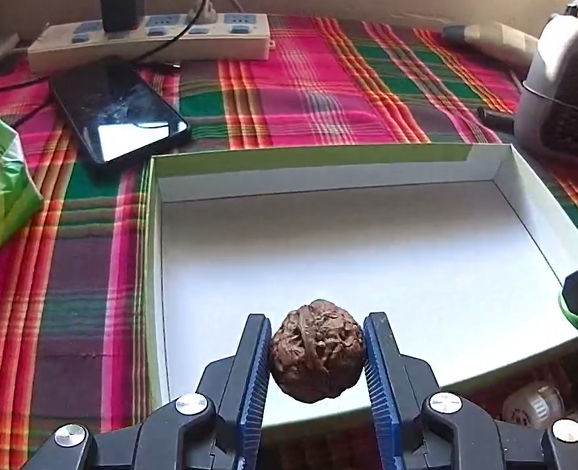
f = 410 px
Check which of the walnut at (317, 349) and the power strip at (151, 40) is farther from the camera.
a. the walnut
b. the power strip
b
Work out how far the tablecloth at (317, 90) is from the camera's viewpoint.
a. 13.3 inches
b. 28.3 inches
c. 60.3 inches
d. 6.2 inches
a
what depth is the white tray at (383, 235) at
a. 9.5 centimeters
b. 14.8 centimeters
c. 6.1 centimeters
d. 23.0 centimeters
d
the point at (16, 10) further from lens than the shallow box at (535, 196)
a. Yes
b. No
a
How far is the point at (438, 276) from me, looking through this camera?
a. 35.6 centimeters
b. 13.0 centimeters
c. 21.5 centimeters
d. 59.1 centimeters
c
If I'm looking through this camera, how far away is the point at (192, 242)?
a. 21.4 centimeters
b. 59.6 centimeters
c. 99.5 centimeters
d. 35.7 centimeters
a
